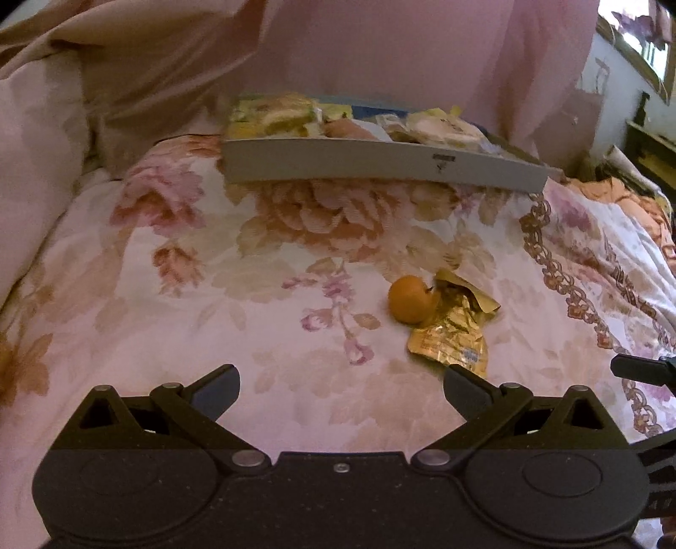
Q: Estimate depth: the small orange fruit at (x=411, y=304). Roughly is fine.
A: 9 inches.
Q: What's the range from the camera to the crumpled gold snack pouch at (x=452, y=333)? Roughly is fine.
A: Roughly 9 inches.
Q: What's the 3D distance the floral bedspread at (x=211, y=275) to the crumpled gold snack pouch at (x=452, y=333)? Roughly is fine.
A: Estimated: 7 inches.
Q: Work out which of point (x=120, y=101) and point (x=168, y=275) is closer to the camera.
A: Point (x=168, y=275), it seems.
Q: Which is farther from the spot the photo was taken from, point (x=337, y=446) or the floral bedspread at (x=211, y=275)?
A: I think the floral bedspread at (x=211, y=275).
Q: So how far away from us is the grey box at (x=380, y=162) in this picture? Roughly is fine.
A: 9 inches from the camera.
Q: What's the spatial distance between point (x=334, y=74) and the small orange fruit at (x=411, y=304)? Roughly is fine.
A: They're about 17 inches apart.
Q: i need the depth for point (x=303, y=235)
Roughly is fine.
A: Roughly 11 inches from the viewpoint.
